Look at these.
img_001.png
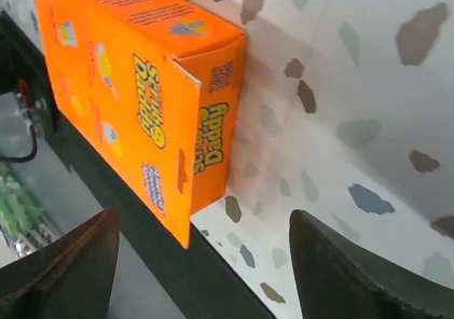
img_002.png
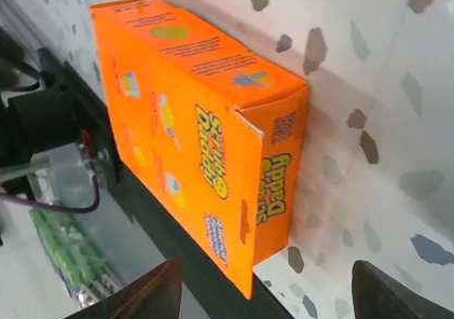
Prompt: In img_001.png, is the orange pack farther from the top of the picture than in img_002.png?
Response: no

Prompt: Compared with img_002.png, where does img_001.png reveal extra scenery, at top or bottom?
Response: bottom

